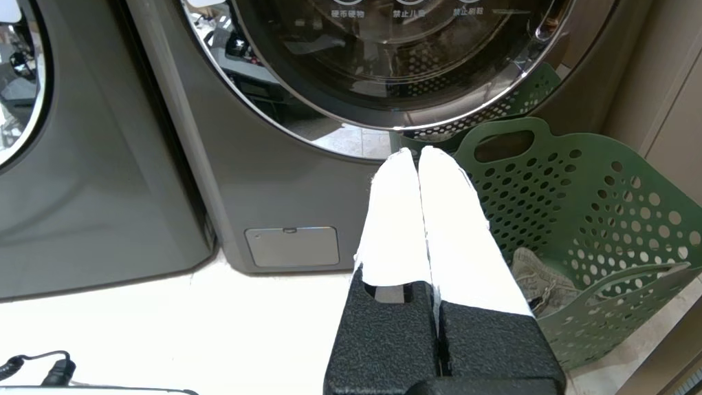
Tell me how far into the scene the clothes at 543,279 sits, measured from the camera.
Answer: 784 millimeters
Depth of the basket at 598,221 from the viewer?
Answer: 727 millimeters
Which is further off, pixel 269,97 or pixel 213,287?
Answer: pixel 213,287
Would you say pixel 161,180 or pixel 546,104 is farther from the camera?
Answer: pixel 161,180
